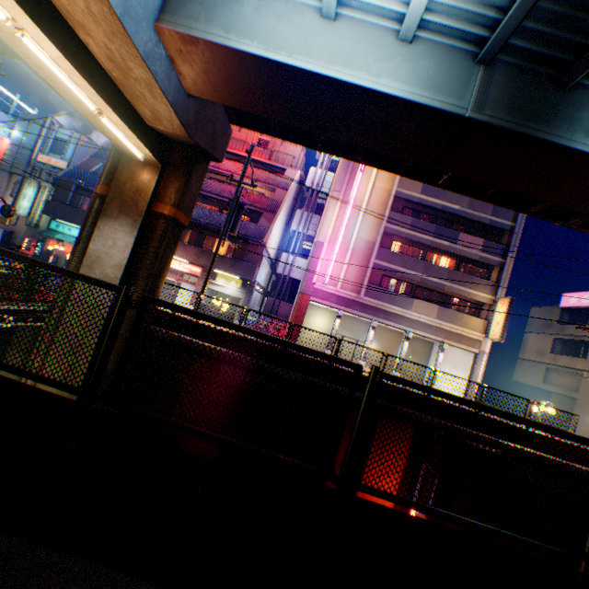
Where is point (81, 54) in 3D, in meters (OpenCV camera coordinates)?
(-4.80, -5.41, 6.64)

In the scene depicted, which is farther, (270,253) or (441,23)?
(270,253)

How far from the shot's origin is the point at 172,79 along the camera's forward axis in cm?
768

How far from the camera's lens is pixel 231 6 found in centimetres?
659

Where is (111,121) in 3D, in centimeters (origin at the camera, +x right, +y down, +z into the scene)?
(-531, -504, 856)

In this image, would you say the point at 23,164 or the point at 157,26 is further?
the point at 23,164

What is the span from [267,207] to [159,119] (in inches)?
685

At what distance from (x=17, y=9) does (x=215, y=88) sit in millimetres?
3964

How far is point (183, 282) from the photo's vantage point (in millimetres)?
27562

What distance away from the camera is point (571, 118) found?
6340 mm

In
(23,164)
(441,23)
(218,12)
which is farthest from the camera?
(23,164)

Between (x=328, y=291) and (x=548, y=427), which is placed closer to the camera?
(x=548, y=427)

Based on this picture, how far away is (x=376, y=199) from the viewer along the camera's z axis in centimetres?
2444

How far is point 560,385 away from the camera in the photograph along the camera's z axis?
27.1 metres

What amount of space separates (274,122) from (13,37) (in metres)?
7.17

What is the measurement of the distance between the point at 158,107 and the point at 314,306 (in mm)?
24696

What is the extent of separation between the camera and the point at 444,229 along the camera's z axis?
78.8 ft

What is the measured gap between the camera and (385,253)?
23.9 m

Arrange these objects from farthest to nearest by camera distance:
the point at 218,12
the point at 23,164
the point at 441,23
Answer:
the point at 23,164 > the point at 218,12 > the point at 441,23

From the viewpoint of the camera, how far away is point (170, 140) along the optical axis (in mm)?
10891

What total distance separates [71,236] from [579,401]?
4468 cm

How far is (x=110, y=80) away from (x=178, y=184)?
3.85m

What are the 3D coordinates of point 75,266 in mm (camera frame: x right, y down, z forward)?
(-8239, -1054, 11055)
